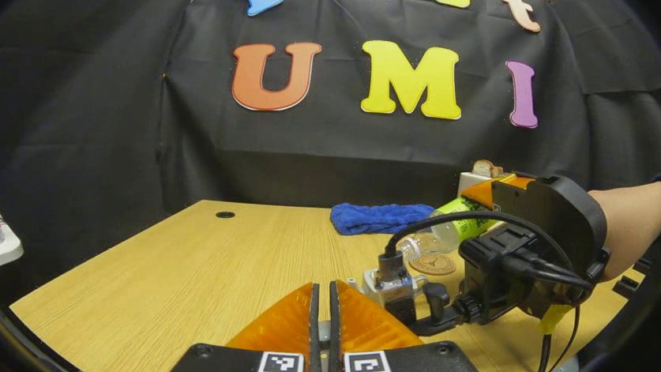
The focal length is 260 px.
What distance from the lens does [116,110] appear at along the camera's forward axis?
54.0 cm

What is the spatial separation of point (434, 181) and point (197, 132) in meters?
0.812

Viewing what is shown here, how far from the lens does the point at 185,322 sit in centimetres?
20.7

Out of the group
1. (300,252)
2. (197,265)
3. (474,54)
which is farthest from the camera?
(474,54)

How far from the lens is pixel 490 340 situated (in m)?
0.190

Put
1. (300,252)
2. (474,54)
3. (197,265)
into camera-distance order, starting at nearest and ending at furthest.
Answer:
1. (197,265)
2. (300,252)
3. (474,54)

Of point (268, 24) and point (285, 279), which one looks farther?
point (268, 24)

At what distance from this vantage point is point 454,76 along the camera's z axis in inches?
28.26

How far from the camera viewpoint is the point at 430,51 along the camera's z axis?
719mm

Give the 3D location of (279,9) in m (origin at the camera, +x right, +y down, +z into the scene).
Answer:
(-0.187, -0.768, 0.731)

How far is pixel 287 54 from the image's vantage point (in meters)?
0.753

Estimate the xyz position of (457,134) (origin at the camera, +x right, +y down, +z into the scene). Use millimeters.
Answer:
(418, -188, 738)

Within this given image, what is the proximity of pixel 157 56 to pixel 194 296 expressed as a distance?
2.998 ft

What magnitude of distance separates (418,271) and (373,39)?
82.1 centimetres

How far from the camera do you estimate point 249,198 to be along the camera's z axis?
79.7 cm

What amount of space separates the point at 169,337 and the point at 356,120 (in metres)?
0.756

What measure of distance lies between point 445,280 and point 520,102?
0.783m

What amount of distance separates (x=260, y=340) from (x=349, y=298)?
0.058m

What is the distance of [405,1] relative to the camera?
70.5 cm

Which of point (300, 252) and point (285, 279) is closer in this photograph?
point (285, 279)

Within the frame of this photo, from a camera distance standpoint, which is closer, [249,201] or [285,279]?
[285,279]

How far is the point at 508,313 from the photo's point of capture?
23.4 centimetres

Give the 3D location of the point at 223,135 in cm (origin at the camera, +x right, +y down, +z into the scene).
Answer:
(-35.2, -18.8, 76.0)
